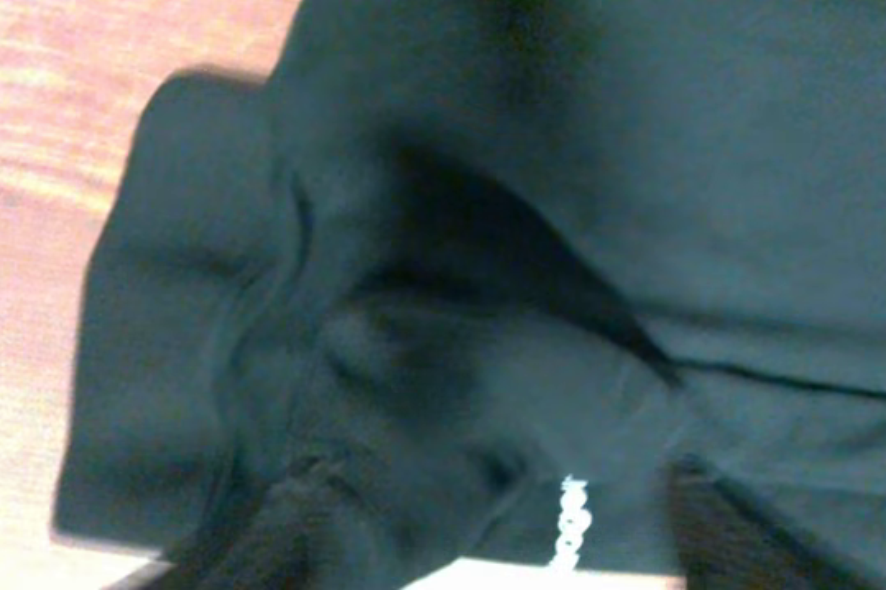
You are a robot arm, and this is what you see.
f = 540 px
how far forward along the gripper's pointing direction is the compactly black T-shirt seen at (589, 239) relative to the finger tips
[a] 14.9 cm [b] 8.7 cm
[a] 14.9 cm
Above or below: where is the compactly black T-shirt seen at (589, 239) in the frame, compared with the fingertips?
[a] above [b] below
[a] above
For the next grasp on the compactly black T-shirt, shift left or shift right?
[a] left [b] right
[b] right
